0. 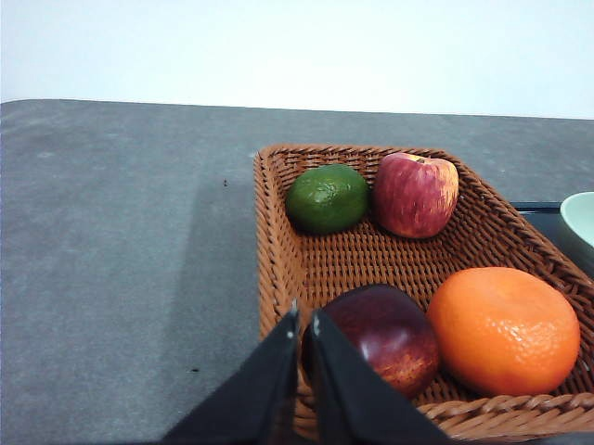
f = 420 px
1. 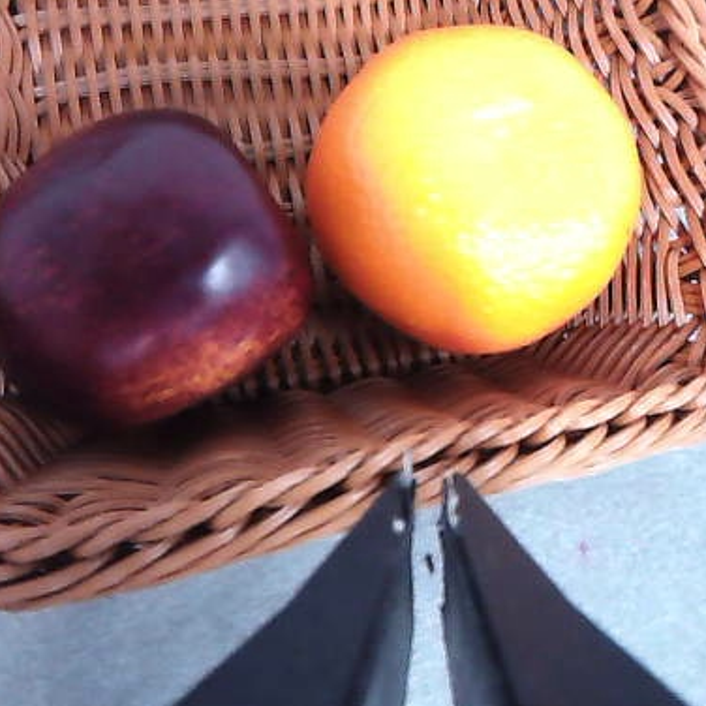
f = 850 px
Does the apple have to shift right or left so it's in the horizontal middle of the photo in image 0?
left
